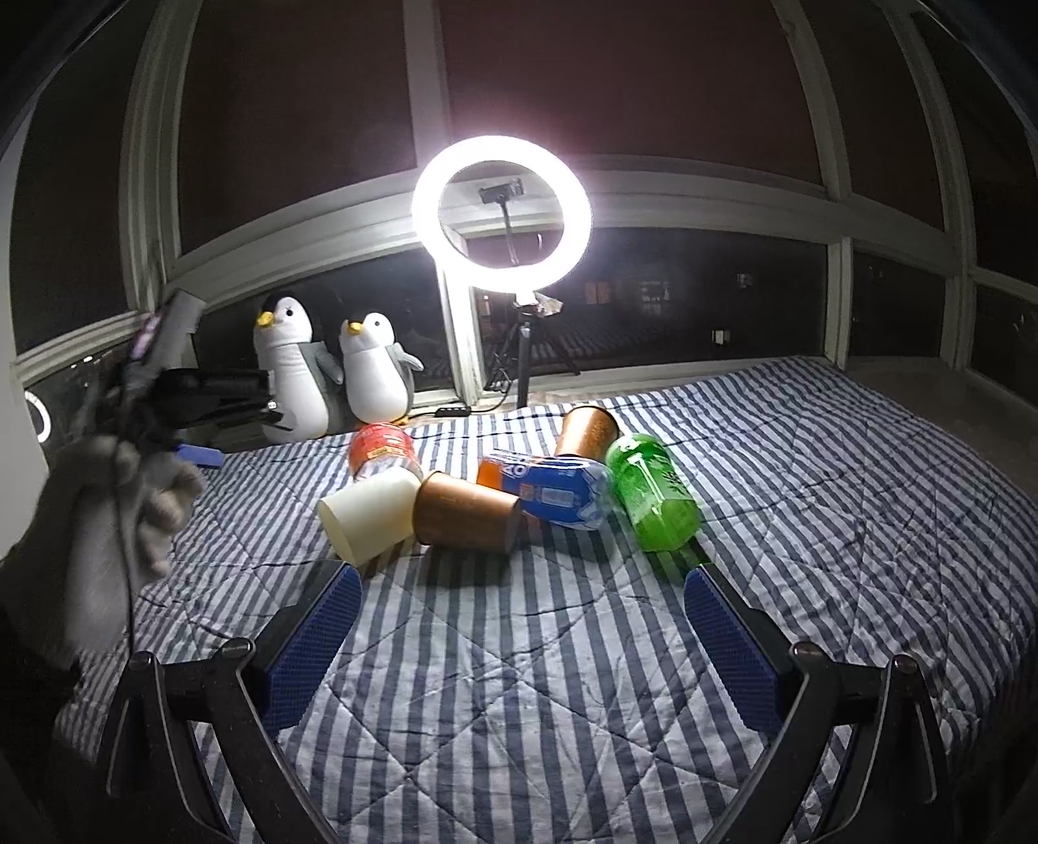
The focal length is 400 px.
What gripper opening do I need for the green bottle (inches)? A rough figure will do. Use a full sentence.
Side to side, the width of the green bottle is about 2 inches.

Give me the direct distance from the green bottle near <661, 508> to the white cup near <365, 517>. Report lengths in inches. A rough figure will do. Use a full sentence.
The actual distance between the green bottle near <661, 508> and the white cup near <365, 517> is close to 10 inches.

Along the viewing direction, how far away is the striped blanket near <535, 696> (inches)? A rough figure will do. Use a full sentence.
By my estimate, the striped blanket near <535, 696> is 9 inches from the camera.

